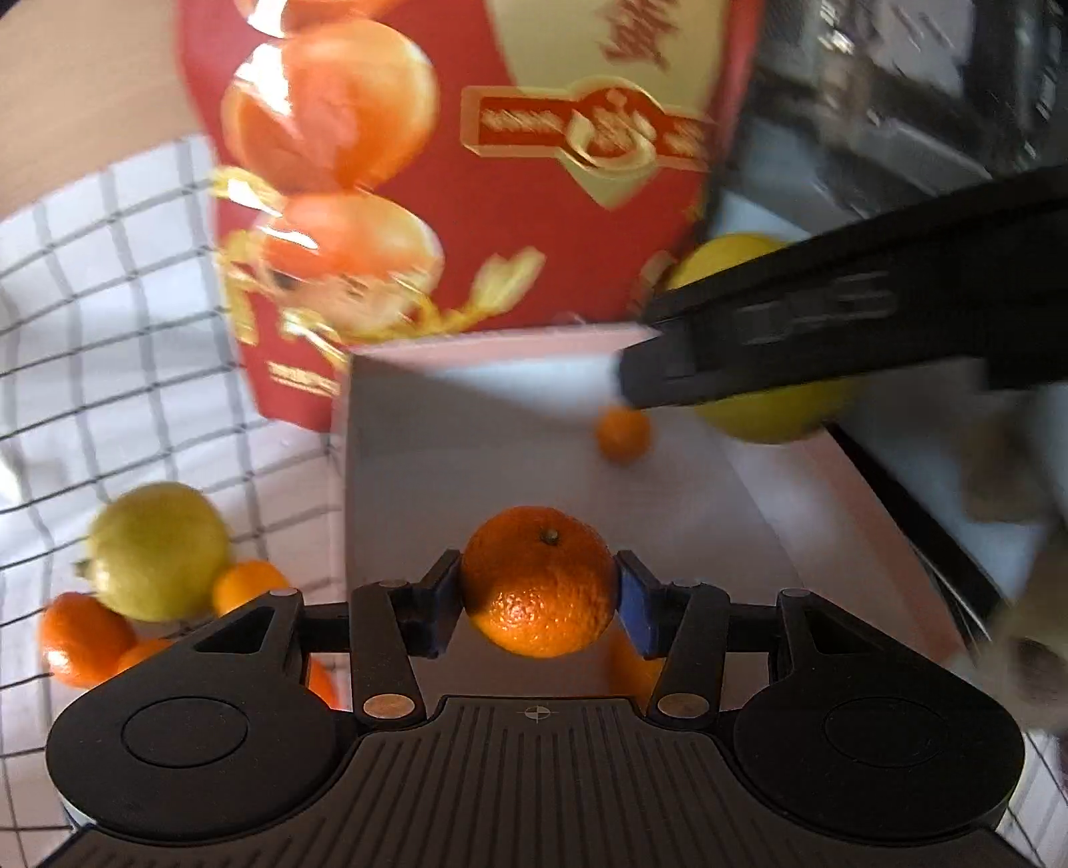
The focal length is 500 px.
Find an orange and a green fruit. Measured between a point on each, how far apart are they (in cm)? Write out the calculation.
Orange: at (539, 579), depth: about 12.2 cm
Green fruit: at (157, 543), depth: about 14.3 cm
Offset across the image: about 14.1 cm
Depth offset = 14.3 - 12.2 = 2.1 cm
Total distance = sqrt(offset across the image^2 + depth offset^2) = sqrt(14.1^2 + 2.1^2) = 14.3 cm
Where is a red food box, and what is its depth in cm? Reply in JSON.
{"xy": [428, 167], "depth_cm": 17.0}
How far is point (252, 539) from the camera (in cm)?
20.8
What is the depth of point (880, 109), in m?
0.185
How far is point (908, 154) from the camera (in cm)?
18.8
